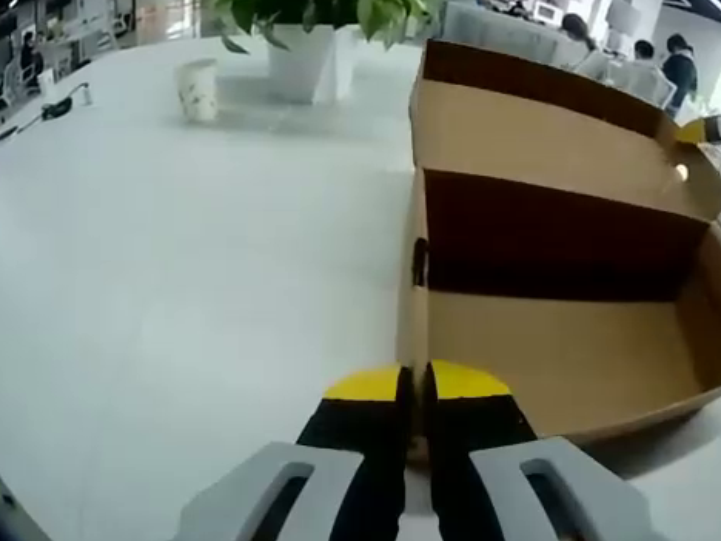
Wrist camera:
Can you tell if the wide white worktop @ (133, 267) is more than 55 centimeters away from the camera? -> no
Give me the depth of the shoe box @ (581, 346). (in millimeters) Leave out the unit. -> 197
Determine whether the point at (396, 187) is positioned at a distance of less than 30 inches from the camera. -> yes
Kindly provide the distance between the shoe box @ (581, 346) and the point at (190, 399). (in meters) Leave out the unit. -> 0.271
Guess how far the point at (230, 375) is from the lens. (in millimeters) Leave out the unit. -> 192
